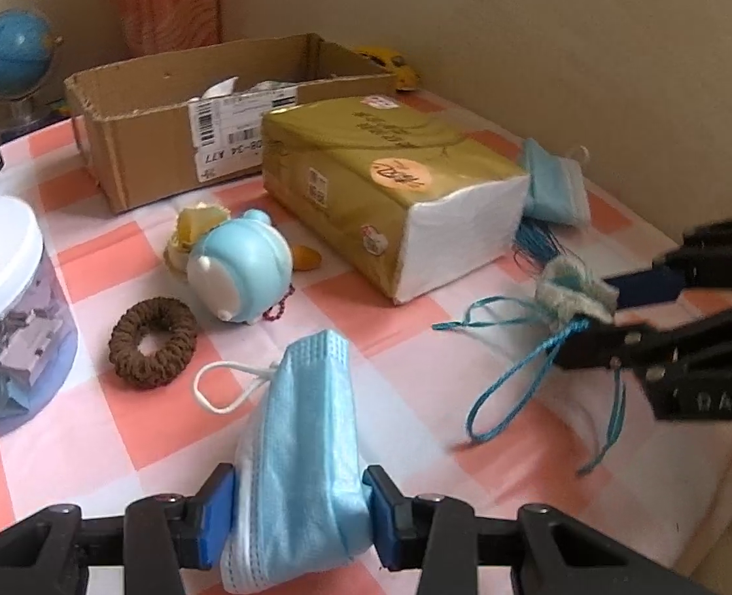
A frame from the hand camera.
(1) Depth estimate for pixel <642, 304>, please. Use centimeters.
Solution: 22.1 cm.
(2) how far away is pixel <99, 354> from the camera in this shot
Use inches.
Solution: 8.1 in.
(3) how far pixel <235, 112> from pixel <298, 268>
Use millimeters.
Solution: 119 mm.
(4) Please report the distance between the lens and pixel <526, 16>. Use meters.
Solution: 0.393 m.
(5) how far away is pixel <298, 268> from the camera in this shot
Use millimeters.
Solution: 260 mm.
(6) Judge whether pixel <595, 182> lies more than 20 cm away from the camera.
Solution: Yes.
